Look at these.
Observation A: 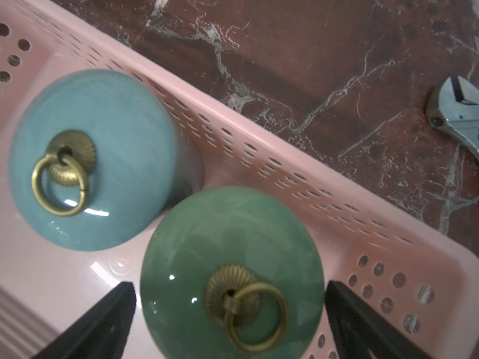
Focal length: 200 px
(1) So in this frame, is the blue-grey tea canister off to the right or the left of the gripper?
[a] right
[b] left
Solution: b
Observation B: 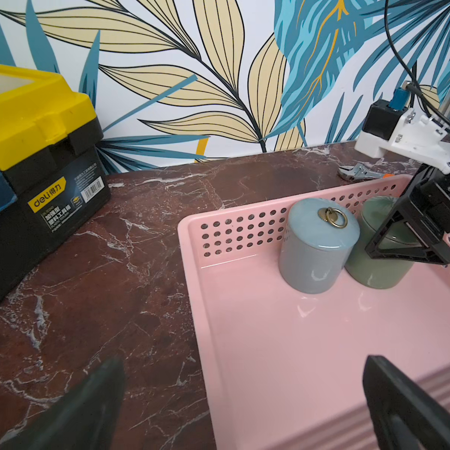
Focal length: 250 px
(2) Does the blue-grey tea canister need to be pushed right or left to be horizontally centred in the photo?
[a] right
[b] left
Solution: b
